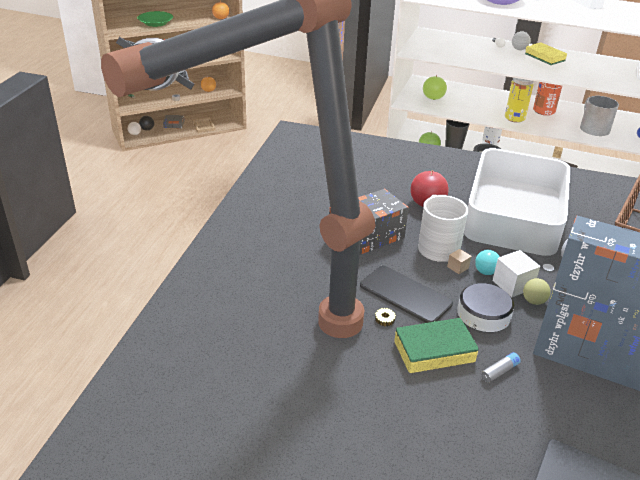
Operator: How far into the scene is the block seen at (515, 272), counting from the camera, in mm?
Robot: 1125 mm.
Operator: Does the camera see pixel (580, 453) from a shorter distance than pixel (566, 209)? (yes/no)
Robot: Yes.
Operator: Can you tell how far the mug seen at (442, 231) is from the camera, in mm?
Robot: 1182 mm.
